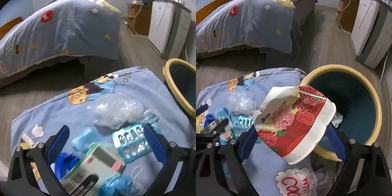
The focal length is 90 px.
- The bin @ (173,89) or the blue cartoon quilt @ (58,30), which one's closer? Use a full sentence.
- Between the blue cartoon quilt @ (58,30) and the bin @ (173,89), the one more in the foreground is the bin.
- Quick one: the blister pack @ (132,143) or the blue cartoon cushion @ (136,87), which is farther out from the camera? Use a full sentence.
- From the camera's viewpoint, the farther of the blue cartoon cushion @ (136,87) and the blister pack @ (132,143) is the blue cartoon cushion.
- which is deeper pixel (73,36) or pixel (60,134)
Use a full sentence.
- Checking pixel (73,36) against pixel (60,134), the farther from the camera turns out to be pixel (73,36).
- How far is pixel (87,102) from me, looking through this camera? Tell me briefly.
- In camera coordinates, pixel (87,102) has a depth of 21.9 cm.
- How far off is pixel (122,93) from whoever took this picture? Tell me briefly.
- The distance from the camera to pixel (122,93) is 21.1 cm.
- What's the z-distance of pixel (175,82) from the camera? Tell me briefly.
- In camera coordinates, pixel (175,82) has a depth of 30.6 cm.
